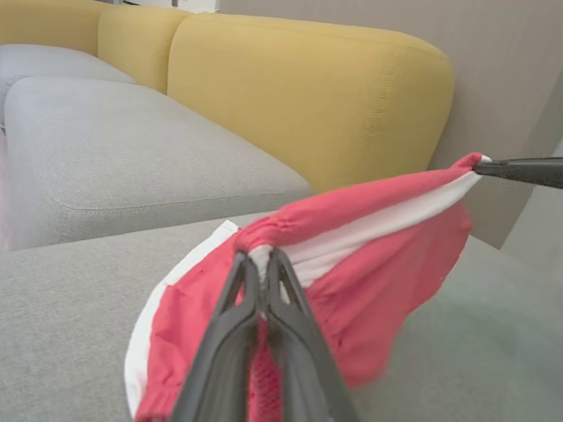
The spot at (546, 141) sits 892 mm from the camera.
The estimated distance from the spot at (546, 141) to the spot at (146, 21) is 1639 mm.
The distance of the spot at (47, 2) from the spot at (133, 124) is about 1979 mm.
